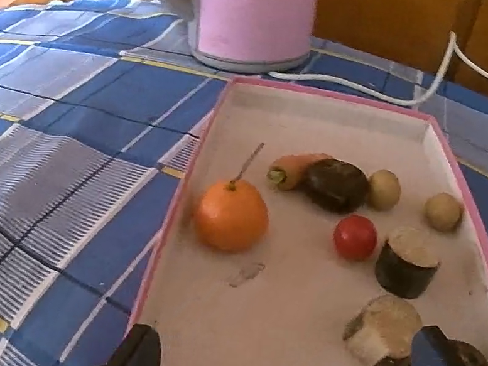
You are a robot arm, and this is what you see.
[request] Suppose a depth sensor's output is colored so far things are bright and near things are dark. Which of the red tomato seen at [355, 237] or the pink kettle shows up brighter?
[reply] the pink kettle
[request] If you stuck a marker halfway between the pink kettle and the red tomato seen at [355, 237], which side of the marker would the pink kettle be on, left or right?
[reply] left
[request] If you stuck a marker halfway between the red tomato seen at [355, 237] and the pink kettle, which side of the marker would the red tomato seen at [355, 237] be on, right or left?
[reply] right
[request] If the camera fired its flash, would the red tomato seen at [355, 237] catch less of that light than the pink kettle?
[reply] no
